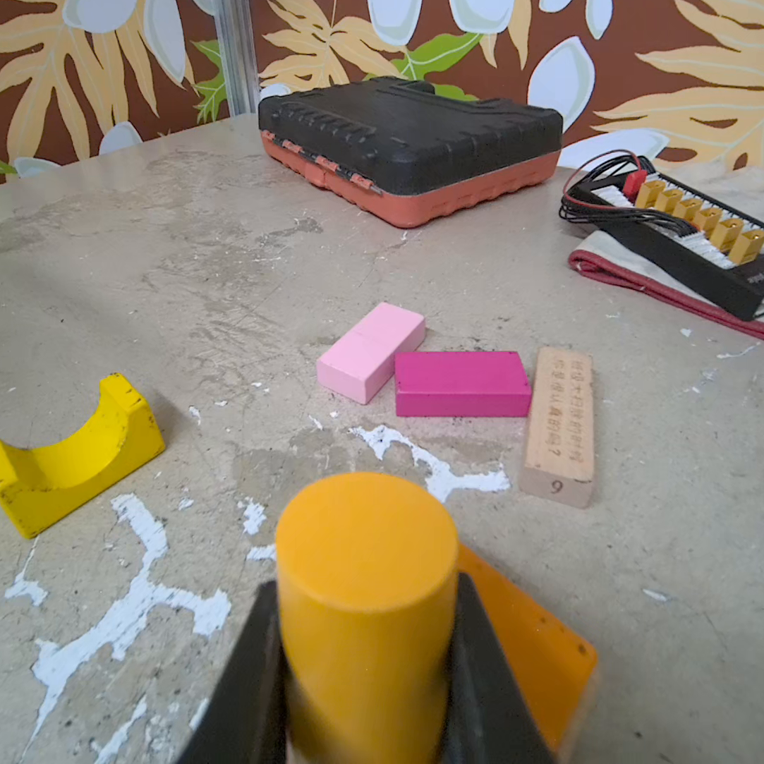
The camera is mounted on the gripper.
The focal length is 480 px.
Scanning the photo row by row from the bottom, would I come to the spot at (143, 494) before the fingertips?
no
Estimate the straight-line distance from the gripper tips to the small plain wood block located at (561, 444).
around 0.126 m
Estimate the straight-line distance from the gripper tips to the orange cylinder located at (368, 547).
around 0.029 m
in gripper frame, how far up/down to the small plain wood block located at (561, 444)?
0.032 m down
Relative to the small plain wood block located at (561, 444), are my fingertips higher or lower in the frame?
lower
